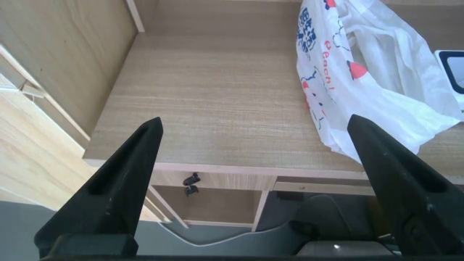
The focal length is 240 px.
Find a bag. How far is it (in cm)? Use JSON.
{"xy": [362, 80], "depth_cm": 29.8}
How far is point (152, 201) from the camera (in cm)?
76.6
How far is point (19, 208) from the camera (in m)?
1.065
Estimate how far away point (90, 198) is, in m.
0.078
